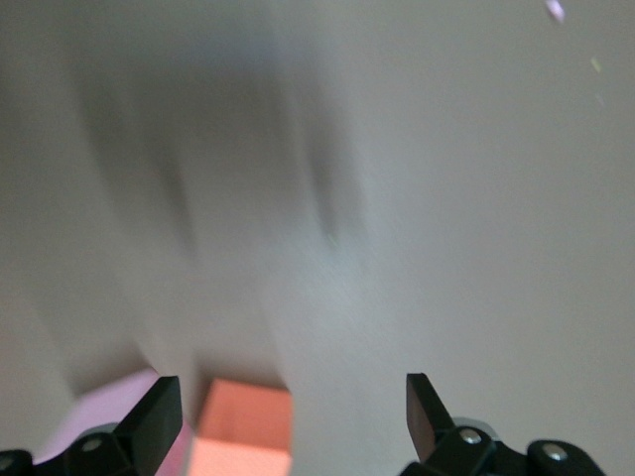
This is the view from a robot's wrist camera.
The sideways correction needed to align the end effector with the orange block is 0.04 metres left.
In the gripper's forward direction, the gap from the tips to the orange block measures 0.07 metres.
